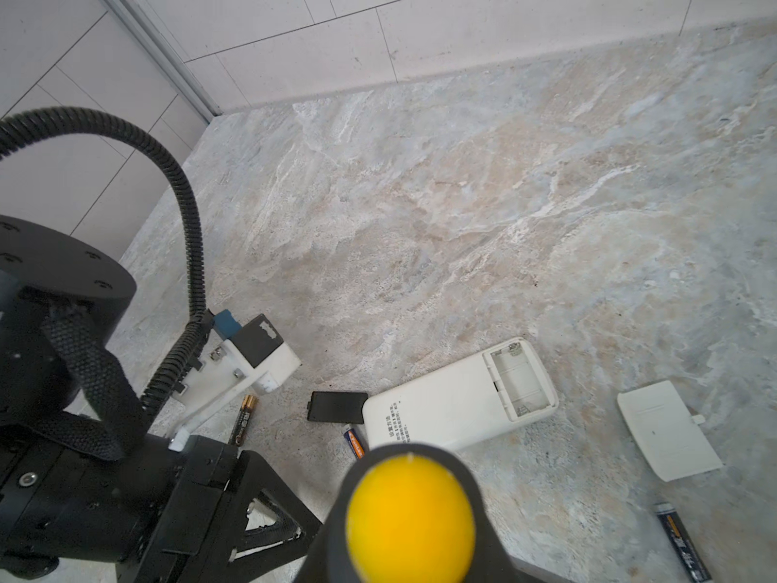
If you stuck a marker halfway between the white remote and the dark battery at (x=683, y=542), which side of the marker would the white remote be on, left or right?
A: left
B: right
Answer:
A
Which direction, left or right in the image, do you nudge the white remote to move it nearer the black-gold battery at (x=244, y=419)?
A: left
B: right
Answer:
A
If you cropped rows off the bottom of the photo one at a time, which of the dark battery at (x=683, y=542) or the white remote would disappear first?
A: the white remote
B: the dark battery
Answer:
B
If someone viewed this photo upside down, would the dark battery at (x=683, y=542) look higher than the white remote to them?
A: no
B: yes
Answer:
B
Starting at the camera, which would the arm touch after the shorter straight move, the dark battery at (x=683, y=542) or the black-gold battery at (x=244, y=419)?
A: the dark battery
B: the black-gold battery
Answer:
A
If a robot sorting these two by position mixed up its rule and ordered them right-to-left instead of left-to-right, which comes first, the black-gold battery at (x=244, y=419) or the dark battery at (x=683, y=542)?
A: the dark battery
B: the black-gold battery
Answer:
A
